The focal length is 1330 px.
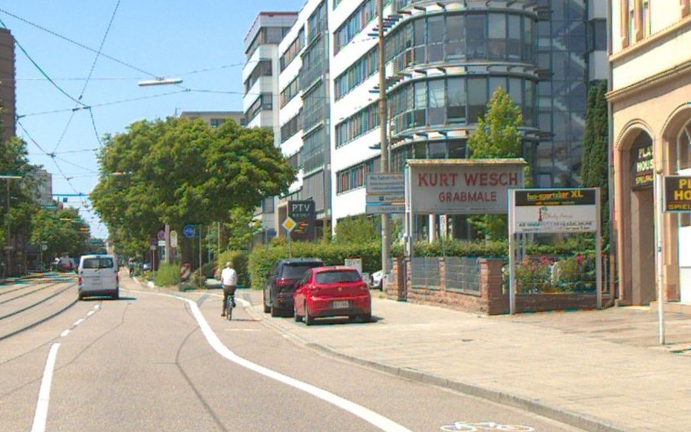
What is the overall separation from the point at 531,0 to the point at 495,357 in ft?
169

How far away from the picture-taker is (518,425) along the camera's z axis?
12.5m

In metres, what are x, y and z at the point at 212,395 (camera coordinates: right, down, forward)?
(-1.52, 1.96, 15.16)

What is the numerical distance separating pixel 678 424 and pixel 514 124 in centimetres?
5337

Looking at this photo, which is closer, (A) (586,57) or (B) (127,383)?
(B) (127,383)

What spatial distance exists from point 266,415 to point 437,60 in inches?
2232

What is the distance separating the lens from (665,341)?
20.5 meters

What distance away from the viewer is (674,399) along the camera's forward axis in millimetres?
13478

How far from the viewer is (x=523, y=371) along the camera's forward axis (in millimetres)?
17172

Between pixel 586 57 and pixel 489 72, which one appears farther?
pixel 586 57

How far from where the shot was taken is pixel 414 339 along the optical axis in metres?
23.9

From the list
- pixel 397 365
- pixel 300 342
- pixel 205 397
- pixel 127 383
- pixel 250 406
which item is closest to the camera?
pixel 250 406

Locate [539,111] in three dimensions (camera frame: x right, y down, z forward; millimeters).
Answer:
(10163, -5232, 71156)

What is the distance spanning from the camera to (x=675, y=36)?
28.6m

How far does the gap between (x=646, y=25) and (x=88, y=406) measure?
67.2 ft

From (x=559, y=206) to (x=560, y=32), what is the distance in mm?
41778

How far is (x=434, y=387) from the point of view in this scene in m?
16.4

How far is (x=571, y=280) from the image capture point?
33.3 metres

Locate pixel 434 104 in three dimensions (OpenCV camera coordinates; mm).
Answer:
(4911, -5893, 74331)

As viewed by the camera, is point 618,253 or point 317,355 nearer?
point 317,355

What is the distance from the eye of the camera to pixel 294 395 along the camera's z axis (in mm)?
15269

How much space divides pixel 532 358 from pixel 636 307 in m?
11.1

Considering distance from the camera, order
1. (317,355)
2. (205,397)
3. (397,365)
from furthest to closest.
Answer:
(317,355)
(397,365)
(205,397)
